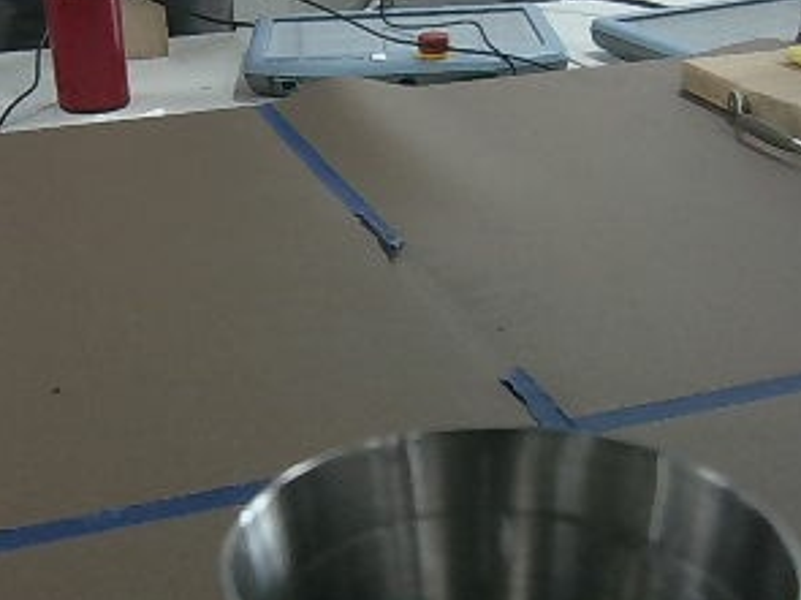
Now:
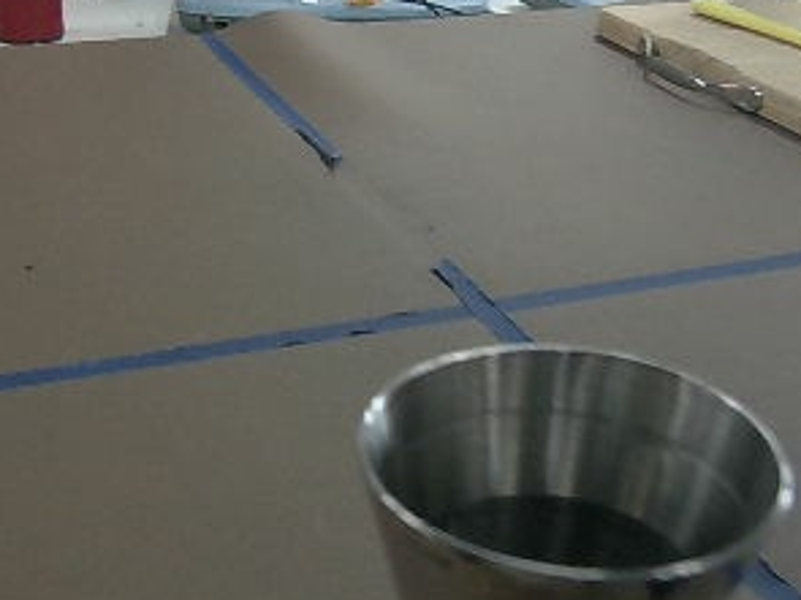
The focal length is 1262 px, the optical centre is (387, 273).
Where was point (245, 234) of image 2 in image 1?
[295, 341]
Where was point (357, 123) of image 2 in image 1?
[421, 202]
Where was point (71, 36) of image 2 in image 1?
[134, 105]
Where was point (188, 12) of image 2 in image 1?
[255, 73]
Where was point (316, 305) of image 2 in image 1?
[370, 429]
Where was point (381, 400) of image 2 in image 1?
moved
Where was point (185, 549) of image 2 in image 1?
out of view
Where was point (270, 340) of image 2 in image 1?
hidden
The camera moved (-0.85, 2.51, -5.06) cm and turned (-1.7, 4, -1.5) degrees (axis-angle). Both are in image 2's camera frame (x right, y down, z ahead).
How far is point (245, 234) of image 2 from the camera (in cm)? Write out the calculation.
Match in image 1: (295, 341)
Lens distortion: small
With the camera's turn undone = (295, 341) rotated by (1.7, -4, 1.5) degrees = (205, 300)
Disparity in y = 300 - 234 = 66 px
Pixels from centre = 300 - 273 = 27 px
Depth = (focal length * move down - pixels from centre * move ahead) / disparity = (1262 * 2.51 - 27 * (-5.06)) / 66 = (3167.62 - (-136.62)) / 66 = 3304.24 / 66 = 50.1 cm
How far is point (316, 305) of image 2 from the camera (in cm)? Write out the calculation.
Match in image 1: (370, 429)
Lens distortion: small
With the camera's turn undone = (370, 429) rotated by (1.7, -4, 1.5) degrees = (278, 390)
Disparity in y = 390 - 305 = 85 px
Pixels from centre = 390 - 273 = 117 px
Depth = (focal length * move down - pixels from centre * move ahead) / disparity = (1262 * 2.51 - 117 * (-5.06)) / 85 = (3167.62 - (-592.02)) / 85 = 3759.64 / 85 = 44.2 cm
